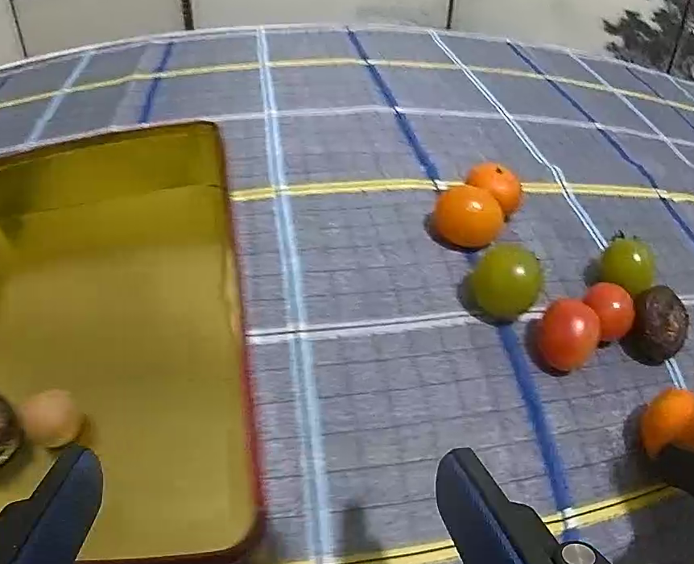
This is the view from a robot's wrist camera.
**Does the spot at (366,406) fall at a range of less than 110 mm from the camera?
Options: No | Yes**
No

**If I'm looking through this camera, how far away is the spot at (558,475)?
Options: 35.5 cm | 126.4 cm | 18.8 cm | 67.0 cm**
18.8 cm

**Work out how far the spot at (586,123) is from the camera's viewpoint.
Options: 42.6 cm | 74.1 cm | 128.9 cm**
42.6 cm

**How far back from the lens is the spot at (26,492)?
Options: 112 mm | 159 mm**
159 mm

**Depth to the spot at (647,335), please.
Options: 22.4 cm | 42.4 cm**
22.4 cm

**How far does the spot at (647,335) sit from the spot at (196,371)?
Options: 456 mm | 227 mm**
227 mm

